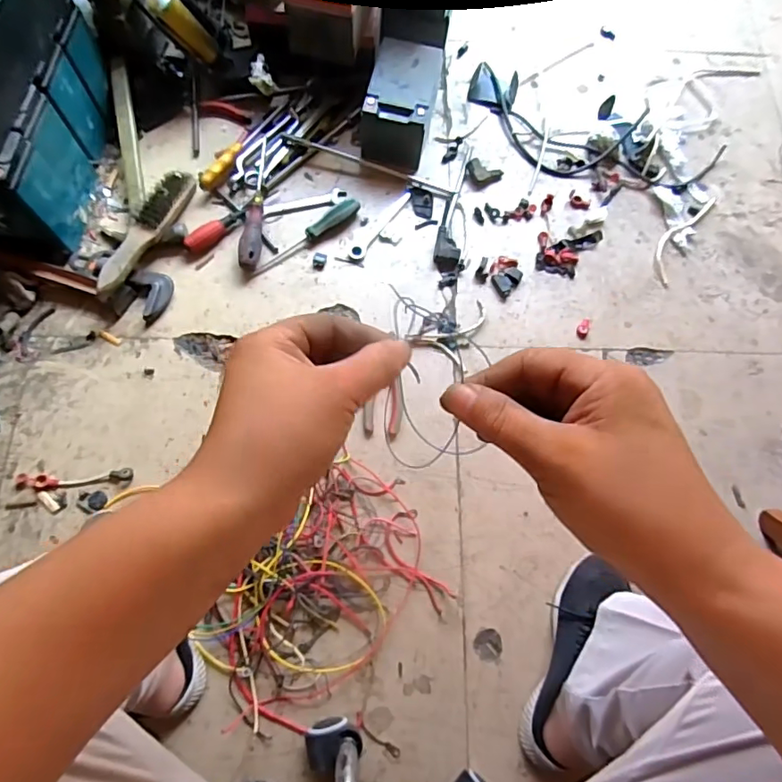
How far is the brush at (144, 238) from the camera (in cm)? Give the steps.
Edges: (187, 173), (100, 298)
Actual size parallel to the image plane ≈ 22.0 cm
Size in pixels = sqrt((187 - 100)^2 + (298 - 173)^2) = 152 px
Focal length ≈ 530 px
Distance from the camera = focal length * actual size / size in pixels = 530 * 22.0 / 152 = 76.7 cm
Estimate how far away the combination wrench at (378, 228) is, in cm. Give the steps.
Edges: (408, 191), (351, 261)
Actual size parallel to the image plane ≈ 14.0 cm
Size in pixels = sqrt((408 - 351)^2 + (261 - 191)^2) = 90 px
Distance from the camera = focal length * actual size / size in pixels = 530 * 14.0 / 90 = 82.4 cm
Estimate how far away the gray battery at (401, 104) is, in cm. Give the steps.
Edges: (414, 43), (383, 164)
Actual size parallel to the image plane ≈ 20.1 cm
Size in pixels = sqrt((414 - 383)^2 + (164 - 43)^2) = 125 px
Distance from the camera = focal length * actual size / size in pixels = 530 * 20.1 / 125 = 85.2 cm
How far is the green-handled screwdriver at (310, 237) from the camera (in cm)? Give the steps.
Edges: (253, 273), (359, 202)
Actual size parallel to the image plane ≈ 19.5 cm
Size in pixels = sqrt((359 - 253)^2 + (273 - 202)^2) = 128 px
Distance from the camera = focal length * actual size / size in pixels = 530 * 19.5 / 128 = 80.7 cm
